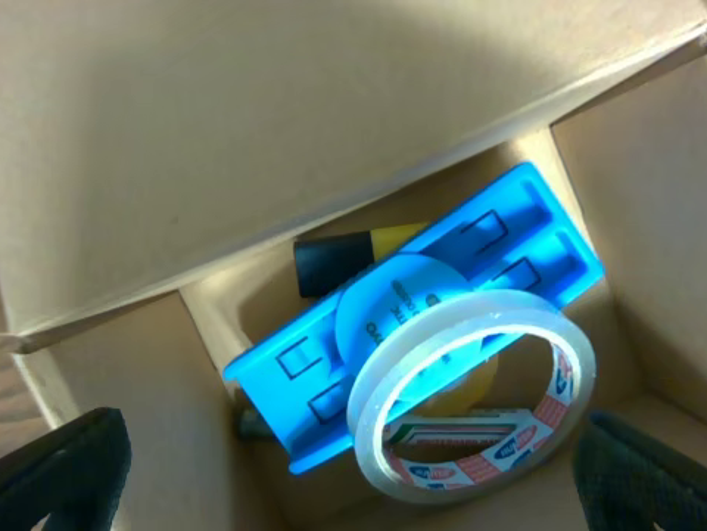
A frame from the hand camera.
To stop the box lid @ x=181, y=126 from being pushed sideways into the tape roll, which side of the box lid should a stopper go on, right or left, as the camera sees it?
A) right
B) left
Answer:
A
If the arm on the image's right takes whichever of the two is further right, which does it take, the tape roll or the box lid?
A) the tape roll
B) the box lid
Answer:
A
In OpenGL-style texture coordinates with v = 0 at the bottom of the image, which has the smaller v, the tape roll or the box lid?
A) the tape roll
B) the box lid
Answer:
A
